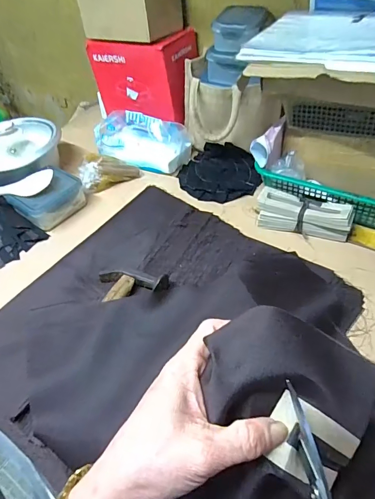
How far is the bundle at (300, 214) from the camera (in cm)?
66.7
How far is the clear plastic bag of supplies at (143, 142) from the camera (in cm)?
85.8
